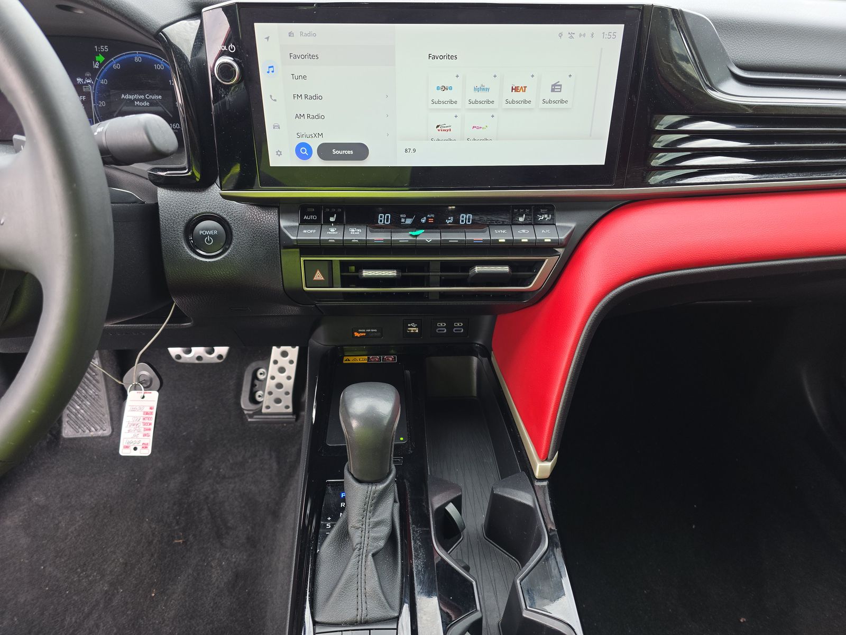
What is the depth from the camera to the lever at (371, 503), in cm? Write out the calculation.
Edge pixels: (357, 383), (356, 624)
Real span across the line of sight ≈ 18.0 cm
Apparent span = √((357 - 356)² + (624 - 383)²) = 241 px
Focal length ≈ 560 px
Depth = focal length · real span / apparent span = 560 · 18.0 / 241 = 41.8 cm
